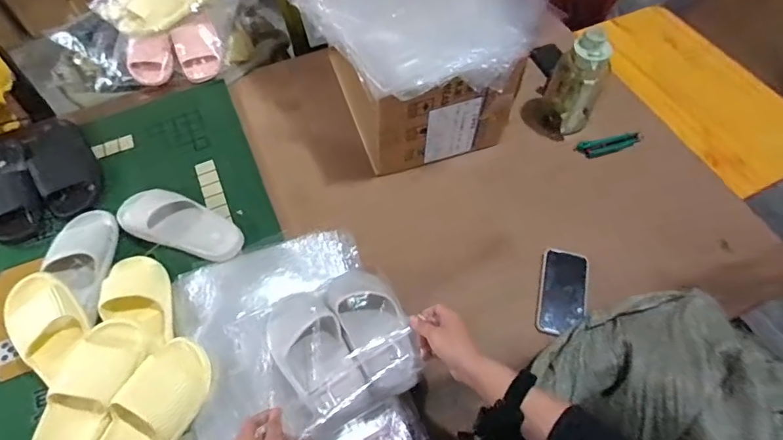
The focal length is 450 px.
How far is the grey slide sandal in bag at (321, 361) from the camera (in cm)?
66.7
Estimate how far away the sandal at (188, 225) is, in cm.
84.5
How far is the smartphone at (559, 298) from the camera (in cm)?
82.8
